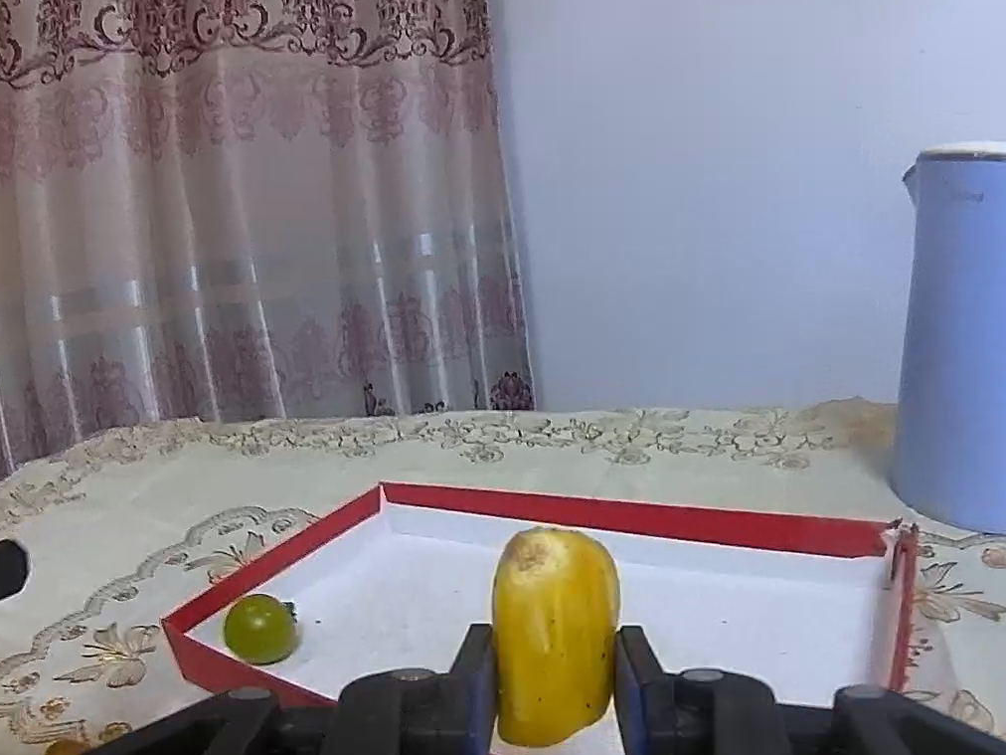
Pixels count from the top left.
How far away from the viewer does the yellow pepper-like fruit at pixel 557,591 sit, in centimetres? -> Approx. 12.4 centimetres
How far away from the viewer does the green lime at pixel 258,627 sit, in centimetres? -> Approx. 32.5 centimetres
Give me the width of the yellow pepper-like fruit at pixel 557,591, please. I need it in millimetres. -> Approx. 21 millimetres
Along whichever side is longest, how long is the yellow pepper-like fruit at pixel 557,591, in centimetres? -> Approx. 3.8 centimetres
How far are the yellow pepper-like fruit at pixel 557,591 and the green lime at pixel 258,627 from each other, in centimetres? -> Approx. 25.2 centimetres
